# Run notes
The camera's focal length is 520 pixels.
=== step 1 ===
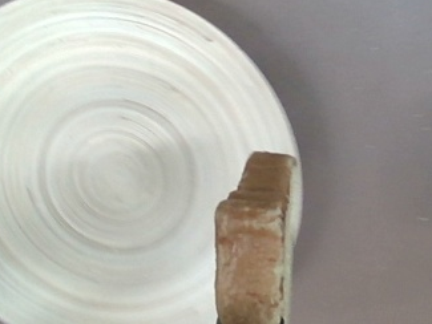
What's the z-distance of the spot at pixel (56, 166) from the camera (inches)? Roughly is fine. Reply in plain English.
Its depth is about 17 inches.

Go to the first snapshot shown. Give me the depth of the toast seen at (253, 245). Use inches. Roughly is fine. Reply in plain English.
Around 5 inches.

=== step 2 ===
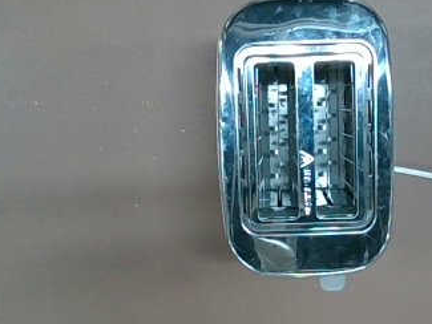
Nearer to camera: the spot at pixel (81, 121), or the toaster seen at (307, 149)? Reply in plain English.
The toaster seen at (307, 149) is closer.

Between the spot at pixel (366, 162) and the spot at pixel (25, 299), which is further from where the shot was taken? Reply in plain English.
The spot at pixel (25, 299) lies farther out.

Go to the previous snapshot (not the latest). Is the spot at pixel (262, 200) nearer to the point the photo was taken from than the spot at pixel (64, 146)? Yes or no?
Yes.

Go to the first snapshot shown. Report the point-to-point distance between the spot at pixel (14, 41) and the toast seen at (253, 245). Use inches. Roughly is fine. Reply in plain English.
That's roughly 13 inches.

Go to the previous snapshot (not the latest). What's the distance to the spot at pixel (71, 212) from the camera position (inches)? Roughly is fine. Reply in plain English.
Around 18 inches.

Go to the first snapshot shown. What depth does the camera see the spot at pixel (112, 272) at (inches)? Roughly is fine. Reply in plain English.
About 18 inches.

